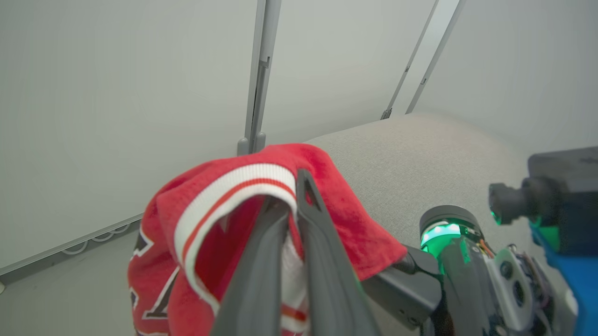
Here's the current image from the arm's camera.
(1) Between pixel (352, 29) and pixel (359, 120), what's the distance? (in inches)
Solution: 22.7 in
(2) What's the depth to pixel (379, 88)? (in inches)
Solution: 50.8 in
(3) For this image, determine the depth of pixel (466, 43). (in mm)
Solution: 1125 mm
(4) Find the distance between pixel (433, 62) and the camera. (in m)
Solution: 1.275 m
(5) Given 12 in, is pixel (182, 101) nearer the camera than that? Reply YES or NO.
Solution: NO
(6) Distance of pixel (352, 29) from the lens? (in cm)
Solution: 86.0 cm
